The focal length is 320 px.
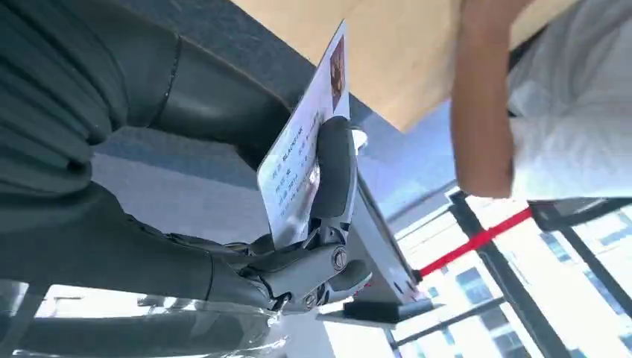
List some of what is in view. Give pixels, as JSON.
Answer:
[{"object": "white ID card", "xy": [300, 152]}]

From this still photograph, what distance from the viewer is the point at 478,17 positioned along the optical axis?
0.389 meters

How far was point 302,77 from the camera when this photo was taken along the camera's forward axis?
1383mm

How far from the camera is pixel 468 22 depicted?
40.0cm

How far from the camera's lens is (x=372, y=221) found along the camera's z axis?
4.274 ft
